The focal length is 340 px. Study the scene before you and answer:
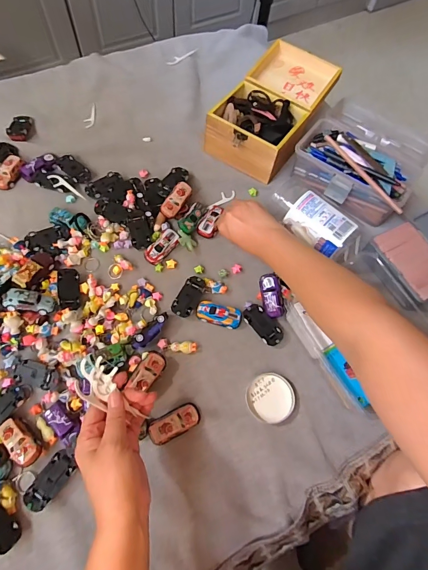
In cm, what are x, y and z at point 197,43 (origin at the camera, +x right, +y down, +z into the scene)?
(-3.9, -55.5, 78.0)

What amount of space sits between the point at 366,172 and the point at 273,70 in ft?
0.946

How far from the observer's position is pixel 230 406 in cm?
44.9

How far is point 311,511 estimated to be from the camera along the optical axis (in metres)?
0.441

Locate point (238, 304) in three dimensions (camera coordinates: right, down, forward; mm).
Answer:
(37, 29, 516)

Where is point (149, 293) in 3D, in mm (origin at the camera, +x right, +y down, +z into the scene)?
(-96, 13, 507)

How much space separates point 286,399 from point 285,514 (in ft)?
0.451

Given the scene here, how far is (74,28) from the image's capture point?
1.117 m

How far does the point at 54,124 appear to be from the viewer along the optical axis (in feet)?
2.132

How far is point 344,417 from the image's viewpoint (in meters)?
0.467

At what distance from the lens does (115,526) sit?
29.2 centimetres

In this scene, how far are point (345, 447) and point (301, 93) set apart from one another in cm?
60.6

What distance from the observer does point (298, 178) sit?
0.614m

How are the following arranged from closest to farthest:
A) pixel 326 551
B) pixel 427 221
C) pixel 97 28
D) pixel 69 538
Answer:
pixel 69 538 < pixel 427 221 < pixel 326 551 < pixel 97 28

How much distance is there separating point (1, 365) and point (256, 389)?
1.128 feet

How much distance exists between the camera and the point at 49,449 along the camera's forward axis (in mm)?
415

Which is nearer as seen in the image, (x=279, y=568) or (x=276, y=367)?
(x=276, y=367)

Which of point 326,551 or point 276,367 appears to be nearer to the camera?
point 276,367

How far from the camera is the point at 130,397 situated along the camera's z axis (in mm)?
366

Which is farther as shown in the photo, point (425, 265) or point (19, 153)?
point (19, 153)

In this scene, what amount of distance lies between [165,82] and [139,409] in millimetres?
660

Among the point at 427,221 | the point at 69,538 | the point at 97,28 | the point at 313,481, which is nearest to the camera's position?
the point at 69,538
